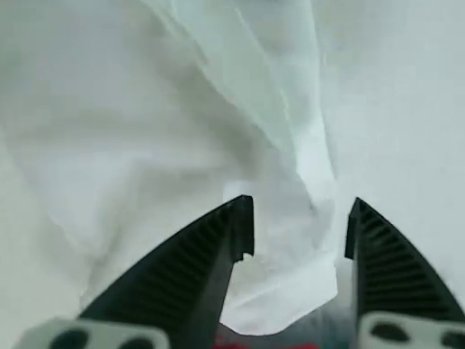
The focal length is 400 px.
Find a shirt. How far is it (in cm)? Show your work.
Position in the image: (158, 116)
Endpoints: (3, 135), (326, 135)
Size in the image = 326 - 3 = 323 px
Actual size ~ 12.2 cm
Distance from the camera = focal length * actual size / size in the image = 400 * 12.2 / 323 = 15.1 cm
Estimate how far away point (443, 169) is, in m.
0.18
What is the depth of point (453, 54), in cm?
16.5
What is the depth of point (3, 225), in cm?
16.0
